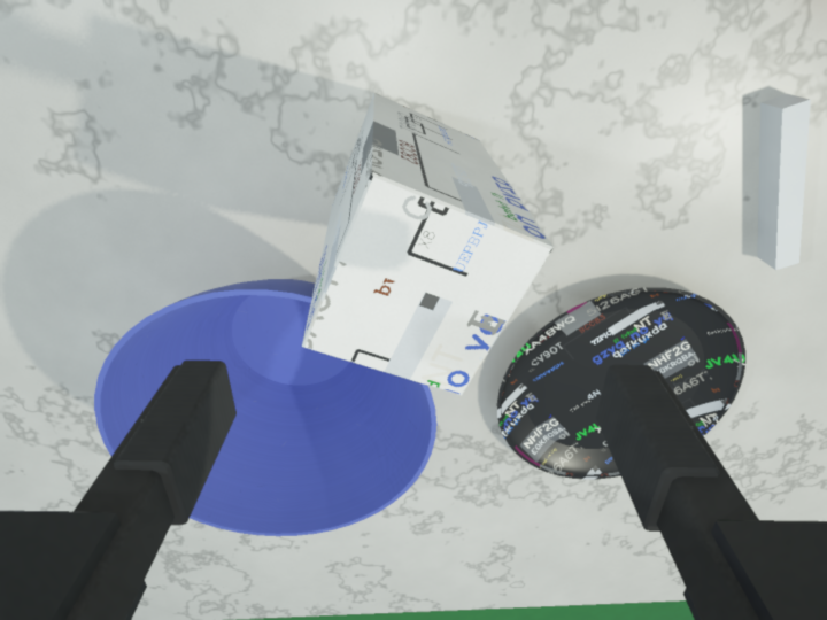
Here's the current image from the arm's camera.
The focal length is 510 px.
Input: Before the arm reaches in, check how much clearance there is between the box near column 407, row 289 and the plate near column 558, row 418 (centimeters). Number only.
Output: 8.4
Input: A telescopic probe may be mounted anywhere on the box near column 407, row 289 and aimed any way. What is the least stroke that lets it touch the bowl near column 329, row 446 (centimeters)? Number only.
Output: 0.9
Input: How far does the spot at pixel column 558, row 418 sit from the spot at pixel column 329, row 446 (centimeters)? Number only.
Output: 16.1
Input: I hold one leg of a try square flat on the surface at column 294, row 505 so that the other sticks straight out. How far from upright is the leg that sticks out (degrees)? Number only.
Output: 67
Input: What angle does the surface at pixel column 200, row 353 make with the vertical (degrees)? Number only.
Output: 28
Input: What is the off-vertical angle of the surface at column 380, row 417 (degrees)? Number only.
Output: 27
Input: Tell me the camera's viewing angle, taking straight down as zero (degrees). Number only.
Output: 32
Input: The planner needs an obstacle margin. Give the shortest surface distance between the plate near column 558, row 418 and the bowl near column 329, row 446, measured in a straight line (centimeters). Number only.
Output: 7.5
